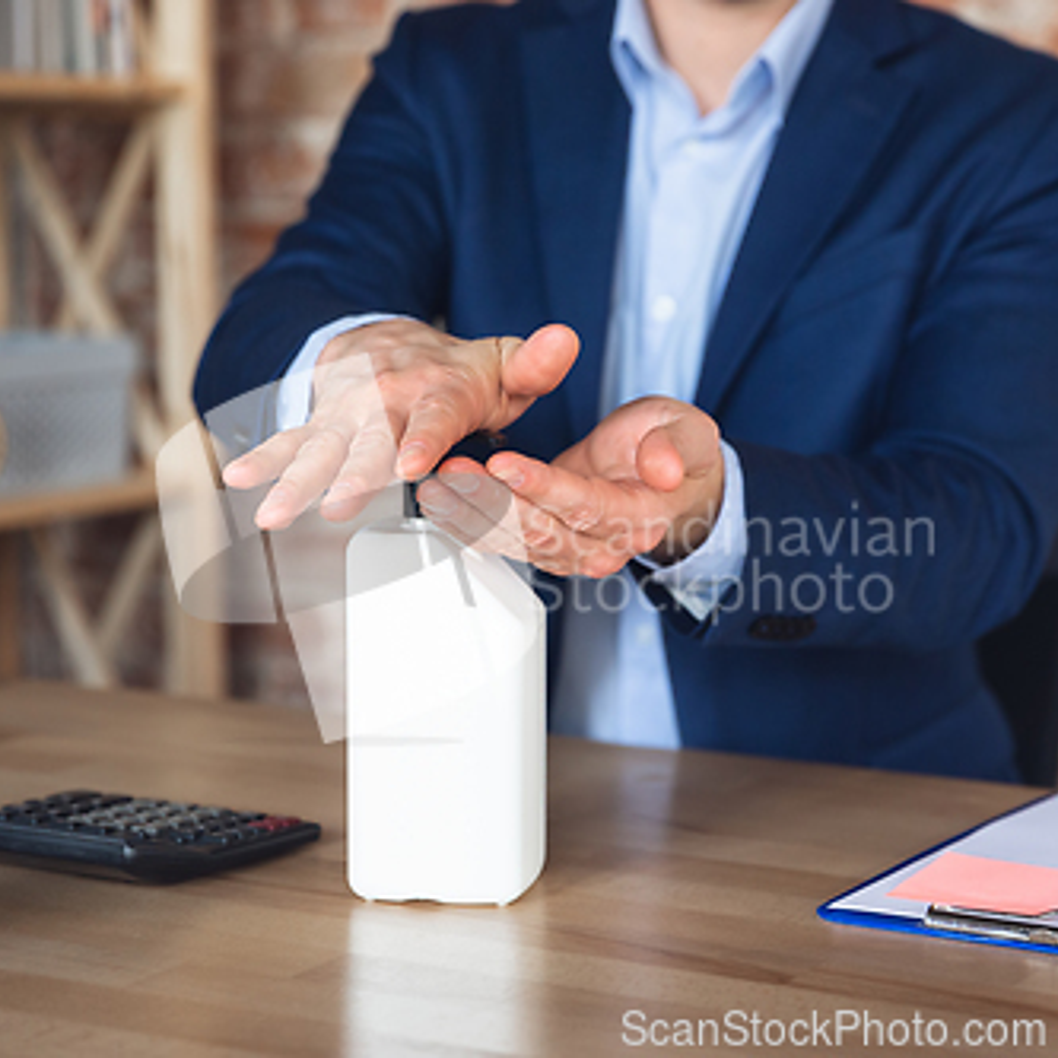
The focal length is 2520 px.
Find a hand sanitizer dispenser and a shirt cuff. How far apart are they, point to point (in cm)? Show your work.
Hand sanitizer dispenser: pixel (443, 719), depth ≈ 106.8 cm
Shirt cuff: pixel (710, 554), depth ≈ 133.9 cm
Difference in the image plane ≈ 15.2 cm
Depth difference = 133.9 − 106.8 = 27.1 cm
Distance = √(difference in the image plane² + depth difference²) = √(15.2² + 27.1²) = 31.1 cm
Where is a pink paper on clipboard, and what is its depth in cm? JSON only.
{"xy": [992, 884], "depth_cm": 110.8}
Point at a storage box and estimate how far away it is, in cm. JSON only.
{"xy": [27, 398], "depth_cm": 238.8}
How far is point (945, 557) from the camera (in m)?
1.477
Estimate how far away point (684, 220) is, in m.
1.679
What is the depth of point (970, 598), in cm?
151.7
